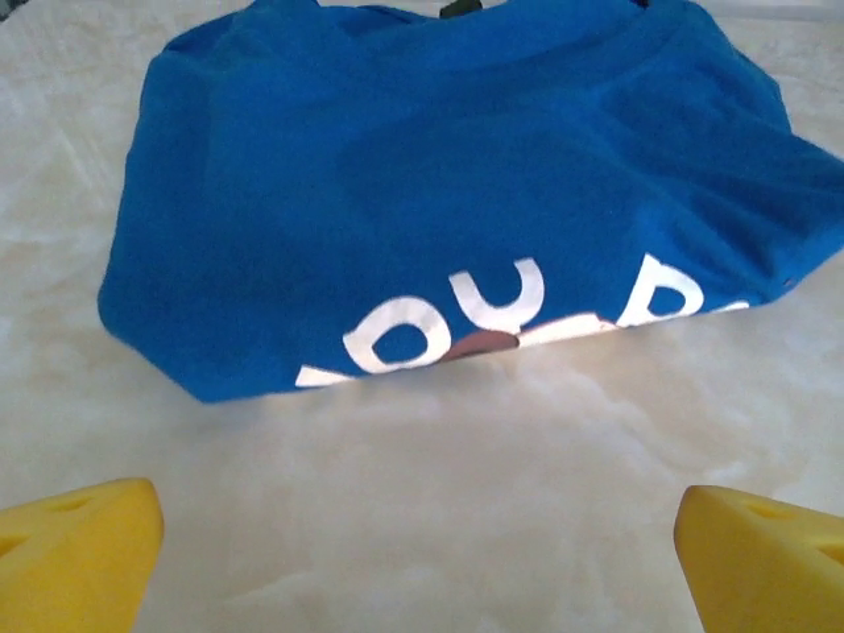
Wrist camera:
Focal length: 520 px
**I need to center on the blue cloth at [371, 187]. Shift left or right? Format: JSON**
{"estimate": "left"}

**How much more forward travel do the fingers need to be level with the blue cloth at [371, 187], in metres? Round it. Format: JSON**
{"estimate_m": 0.10}

